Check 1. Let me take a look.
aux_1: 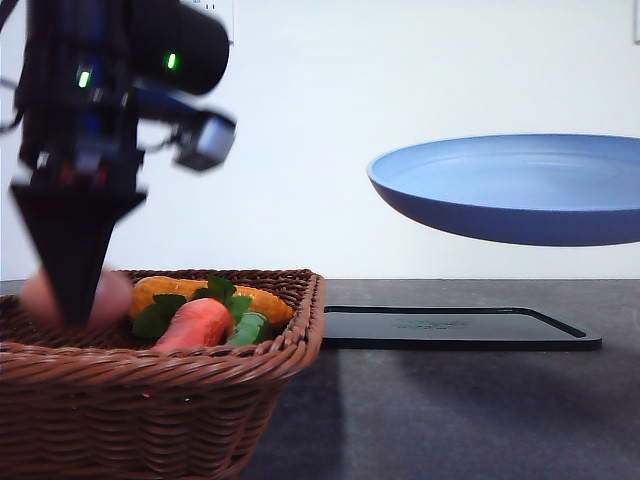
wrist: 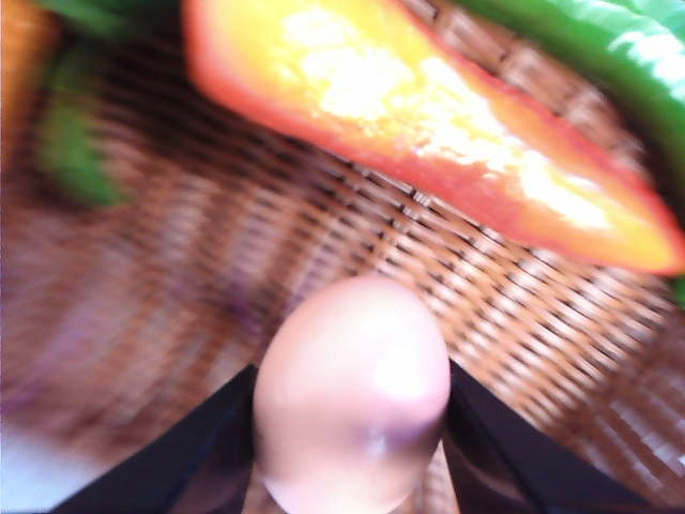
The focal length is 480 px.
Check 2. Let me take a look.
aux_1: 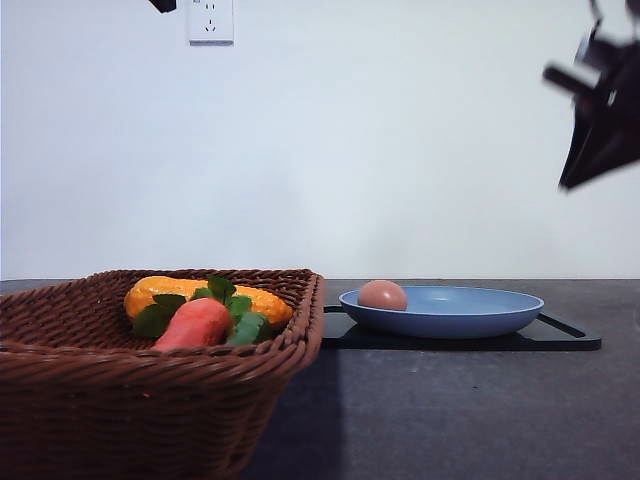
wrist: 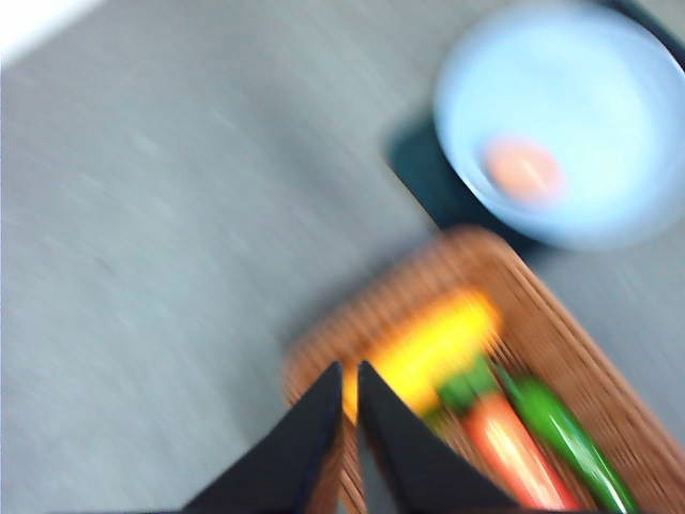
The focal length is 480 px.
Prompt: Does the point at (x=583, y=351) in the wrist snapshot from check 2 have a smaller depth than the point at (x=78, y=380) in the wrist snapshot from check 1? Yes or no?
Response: no

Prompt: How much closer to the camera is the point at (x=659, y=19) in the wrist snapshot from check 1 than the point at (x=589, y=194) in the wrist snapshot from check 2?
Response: 31.9 centimetres

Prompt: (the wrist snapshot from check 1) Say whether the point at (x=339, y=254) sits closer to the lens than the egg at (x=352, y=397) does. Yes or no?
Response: no

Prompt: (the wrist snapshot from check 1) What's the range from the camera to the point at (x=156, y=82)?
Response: 13.3 centimetres

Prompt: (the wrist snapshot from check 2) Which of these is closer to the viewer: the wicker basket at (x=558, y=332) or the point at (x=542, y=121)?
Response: the wicker basket at (x=558, y=332)

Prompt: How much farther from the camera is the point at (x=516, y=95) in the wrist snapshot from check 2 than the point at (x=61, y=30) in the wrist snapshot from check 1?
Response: 34.7 centimetres

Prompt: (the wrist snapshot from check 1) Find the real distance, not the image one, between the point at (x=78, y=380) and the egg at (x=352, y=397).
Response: 14.0 centimetres

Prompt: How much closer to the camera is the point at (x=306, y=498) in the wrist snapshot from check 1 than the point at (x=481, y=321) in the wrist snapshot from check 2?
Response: 27.3 centimetres

